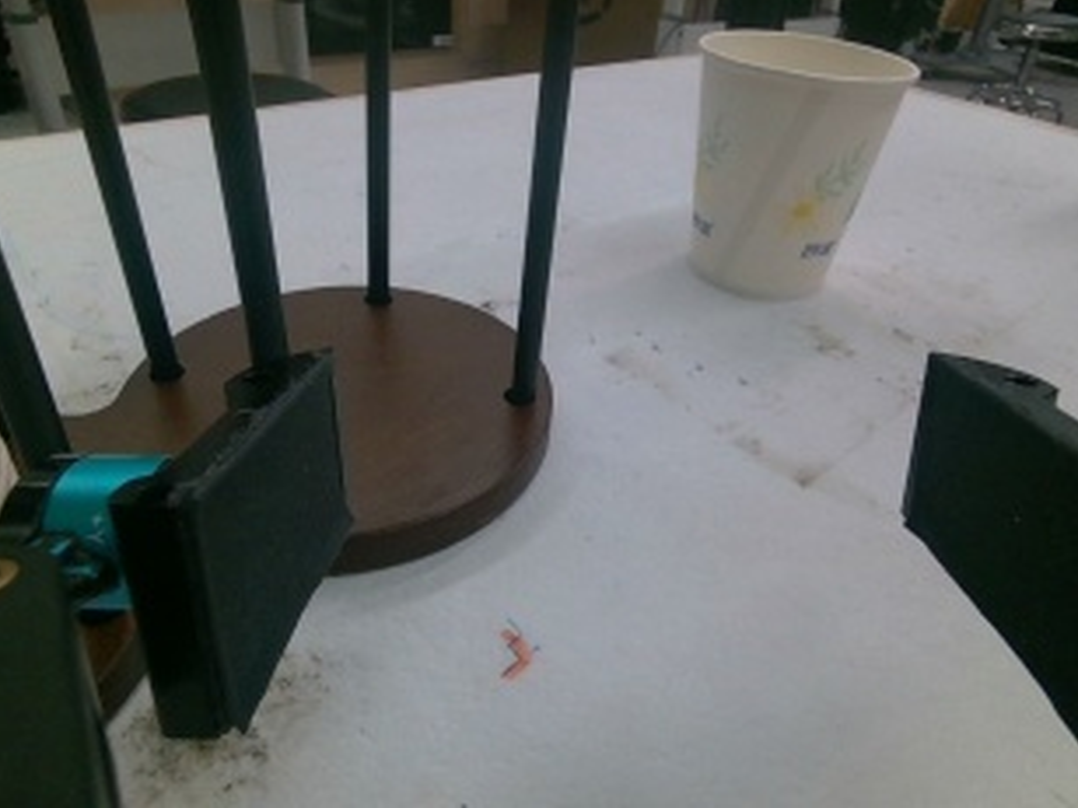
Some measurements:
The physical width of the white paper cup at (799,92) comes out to 6 cm.
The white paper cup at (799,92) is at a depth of 23 cm.
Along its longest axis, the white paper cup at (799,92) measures 10 cm.
